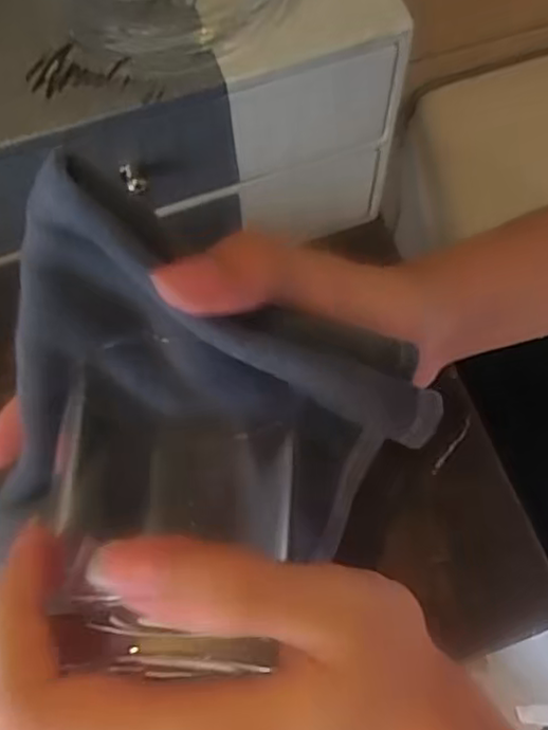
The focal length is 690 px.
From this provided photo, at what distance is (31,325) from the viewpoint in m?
0.204

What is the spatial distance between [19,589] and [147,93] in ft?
0.646

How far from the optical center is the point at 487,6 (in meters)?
0.616

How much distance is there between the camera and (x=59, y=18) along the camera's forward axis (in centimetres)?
29.1

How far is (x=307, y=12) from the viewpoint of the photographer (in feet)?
0.950

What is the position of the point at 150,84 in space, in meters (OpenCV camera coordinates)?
(-0.047, -0.108, 0.281)

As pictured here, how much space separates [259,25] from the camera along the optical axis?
0.948 ft

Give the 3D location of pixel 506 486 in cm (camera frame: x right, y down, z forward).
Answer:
(11.8, 6.3, 34.4)

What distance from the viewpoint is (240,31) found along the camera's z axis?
28.8 cm

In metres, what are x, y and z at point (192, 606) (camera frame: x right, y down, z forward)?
(-0.017, 0.053, 0.148)

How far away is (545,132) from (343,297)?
546 mm

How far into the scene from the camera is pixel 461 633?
0.308 m

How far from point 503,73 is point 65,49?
1.651 feet

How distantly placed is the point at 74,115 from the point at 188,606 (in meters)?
0.203

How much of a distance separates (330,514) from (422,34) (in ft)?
1.670

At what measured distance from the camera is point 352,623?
159mm

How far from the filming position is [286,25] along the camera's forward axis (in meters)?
0.290
